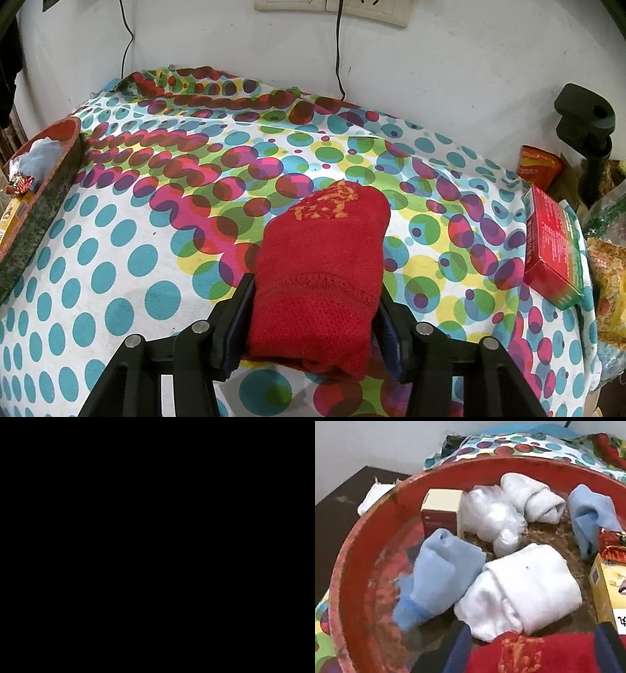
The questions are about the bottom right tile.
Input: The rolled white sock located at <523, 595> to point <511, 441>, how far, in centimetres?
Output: about 27.8 cm
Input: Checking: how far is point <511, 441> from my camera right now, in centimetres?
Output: about 38.1 cm
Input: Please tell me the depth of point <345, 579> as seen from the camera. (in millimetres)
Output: about 200 mm
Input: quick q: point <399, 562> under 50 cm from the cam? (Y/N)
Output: Y
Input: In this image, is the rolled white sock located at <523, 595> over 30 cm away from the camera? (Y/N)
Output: N
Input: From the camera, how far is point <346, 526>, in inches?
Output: about 20.5 in
